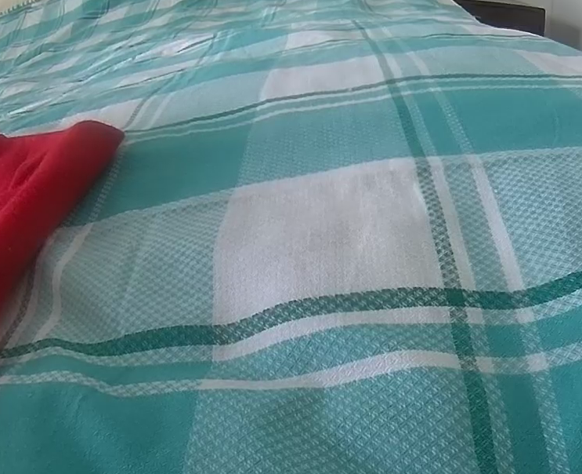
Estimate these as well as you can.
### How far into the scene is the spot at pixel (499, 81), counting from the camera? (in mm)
246 millimetres

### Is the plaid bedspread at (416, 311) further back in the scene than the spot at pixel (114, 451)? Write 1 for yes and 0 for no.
1

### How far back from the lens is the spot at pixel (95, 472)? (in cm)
9.9 centimetres

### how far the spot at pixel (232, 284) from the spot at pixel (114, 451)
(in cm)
6.6 centimetres

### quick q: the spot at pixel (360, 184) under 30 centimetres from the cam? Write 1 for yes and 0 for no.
1

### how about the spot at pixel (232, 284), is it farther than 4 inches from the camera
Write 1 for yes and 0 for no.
1

